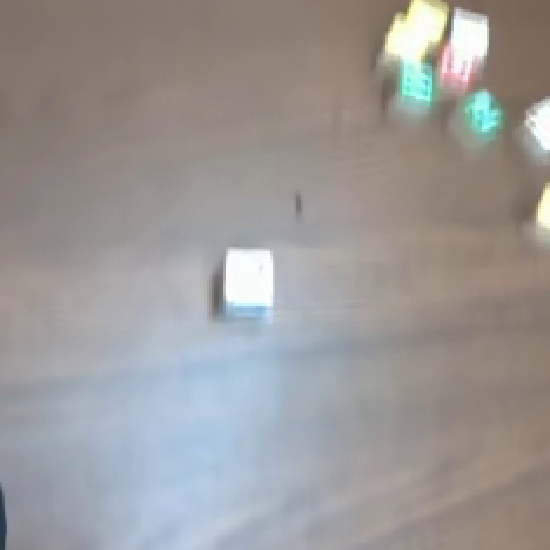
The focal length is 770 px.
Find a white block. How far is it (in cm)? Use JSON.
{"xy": [247, 262], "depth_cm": 48.6}
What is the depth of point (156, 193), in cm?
50.9
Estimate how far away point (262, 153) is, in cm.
54.8
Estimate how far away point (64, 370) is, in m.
0.449
